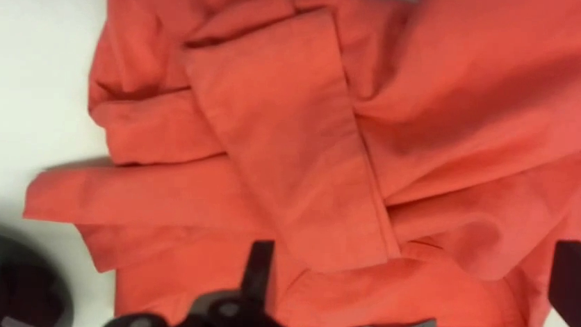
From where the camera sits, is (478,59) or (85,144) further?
(85,144)

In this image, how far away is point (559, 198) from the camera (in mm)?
303

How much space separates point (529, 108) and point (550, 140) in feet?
0.077

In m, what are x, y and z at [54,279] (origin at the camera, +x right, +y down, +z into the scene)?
(-0.165, 0.082, 0.360)

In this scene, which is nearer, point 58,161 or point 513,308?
point 58,161

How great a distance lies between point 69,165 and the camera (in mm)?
337

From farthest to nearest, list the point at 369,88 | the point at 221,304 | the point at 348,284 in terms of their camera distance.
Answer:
the point at 348,284 > the point at 369,88 > the point at 221,304

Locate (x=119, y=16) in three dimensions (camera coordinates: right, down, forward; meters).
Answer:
(-0.091, -0.078, 0.283)

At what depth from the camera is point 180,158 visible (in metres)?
0.309

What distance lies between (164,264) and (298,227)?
0.383 feet

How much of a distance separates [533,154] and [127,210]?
9.54 inches

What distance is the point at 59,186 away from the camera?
32.1 centimetres

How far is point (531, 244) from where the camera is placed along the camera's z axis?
0.306 metres

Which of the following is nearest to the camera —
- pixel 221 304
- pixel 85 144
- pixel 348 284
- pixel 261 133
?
pixel 221 304

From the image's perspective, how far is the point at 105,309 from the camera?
37.9 centimetres

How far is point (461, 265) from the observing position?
0.323 m

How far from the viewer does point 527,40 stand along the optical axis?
27.8 cm

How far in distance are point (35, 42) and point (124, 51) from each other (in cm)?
5.8

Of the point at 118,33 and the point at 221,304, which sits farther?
the point at 118,33

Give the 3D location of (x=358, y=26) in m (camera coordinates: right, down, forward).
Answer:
(0.037, -0.074, 0.281)

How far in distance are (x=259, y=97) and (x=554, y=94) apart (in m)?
0.159

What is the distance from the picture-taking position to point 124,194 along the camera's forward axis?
31.4 cm

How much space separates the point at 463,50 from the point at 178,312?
25.8 cm
